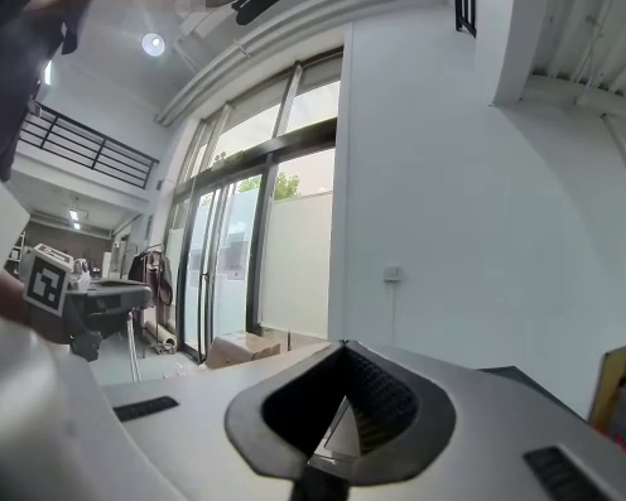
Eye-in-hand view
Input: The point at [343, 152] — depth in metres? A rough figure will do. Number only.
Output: 1.3
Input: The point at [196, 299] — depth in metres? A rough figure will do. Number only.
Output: 2.6
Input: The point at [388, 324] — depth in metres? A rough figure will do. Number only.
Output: 1.0
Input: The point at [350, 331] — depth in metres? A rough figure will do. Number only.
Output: 1.1
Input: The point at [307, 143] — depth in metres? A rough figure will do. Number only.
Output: 1.9
